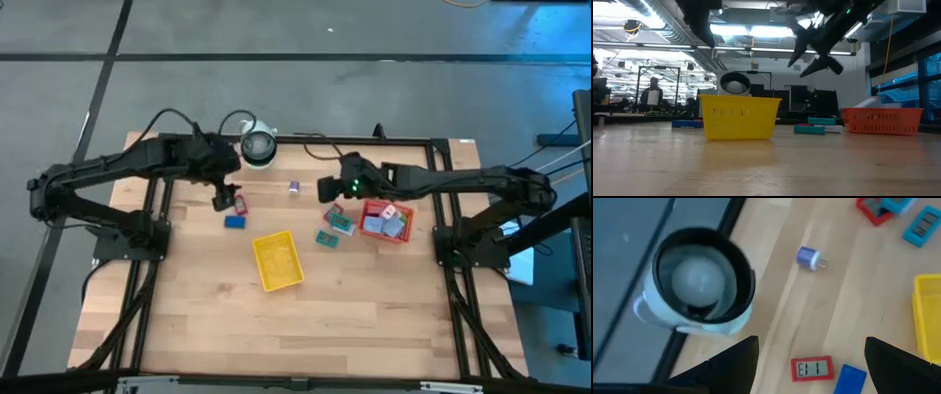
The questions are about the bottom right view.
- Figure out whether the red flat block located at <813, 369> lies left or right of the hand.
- To bring the tool in line with the red flat block located at <813, 369>, nudge it right.
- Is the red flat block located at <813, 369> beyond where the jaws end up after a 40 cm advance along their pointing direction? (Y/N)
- N
